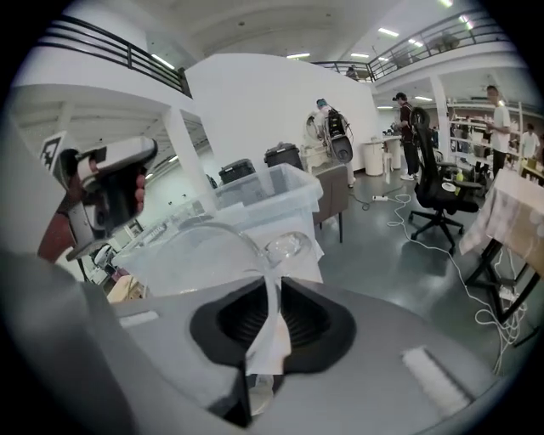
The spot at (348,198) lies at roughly 2.00 m from the camera.
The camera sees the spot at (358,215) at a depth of 1.55 m.
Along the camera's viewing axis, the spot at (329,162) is 2.37 m out.
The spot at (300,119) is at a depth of 2.29 m.
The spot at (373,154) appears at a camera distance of 2.23 m.
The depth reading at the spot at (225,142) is 2.40 m.
